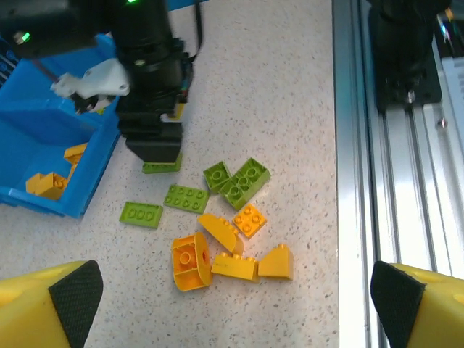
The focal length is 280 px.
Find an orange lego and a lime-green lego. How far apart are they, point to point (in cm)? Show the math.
Orange lego: at (249, 220), depth ≈ 34.6 cm
Lime-green lego: at (243, 185), depth ≈ 35.7 cm
Gap across the image ≈ 4.3 cm
Depth gap = 35.7 − 34.6 = 1.1 cm
Total distance = √(gap across the image² + depth gap²) = √(4.3² + 1.1²) = 4.4 cm
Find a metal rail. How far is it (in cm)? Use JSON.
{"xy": [400, 163], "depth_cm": 32.5}
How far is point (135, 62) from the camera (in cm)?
25.6
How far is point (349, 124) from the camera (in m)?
0.372
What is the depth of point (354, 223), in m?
0.314
